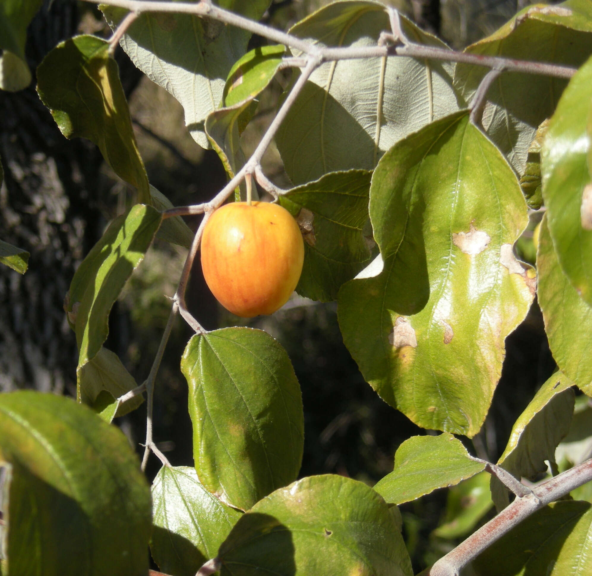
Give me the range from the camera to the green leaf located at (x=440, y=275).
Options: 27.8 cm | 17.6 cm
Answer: 17.6 cm
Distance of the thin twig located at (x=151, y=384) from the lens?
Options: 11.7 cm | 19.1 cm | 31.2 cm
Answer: 19.1 cm
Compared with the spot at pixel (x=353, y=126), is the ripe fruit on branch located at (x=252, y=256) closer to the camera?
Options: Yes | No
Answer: Yes
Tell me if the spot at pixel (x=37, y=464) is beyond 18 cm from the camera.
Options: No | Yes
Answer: No
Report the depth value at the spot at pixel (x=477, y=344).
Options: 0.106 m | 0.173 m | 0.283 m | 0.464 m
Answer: 0.173 m
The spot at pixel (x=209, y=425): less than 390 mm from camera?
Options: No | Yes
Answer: Yes
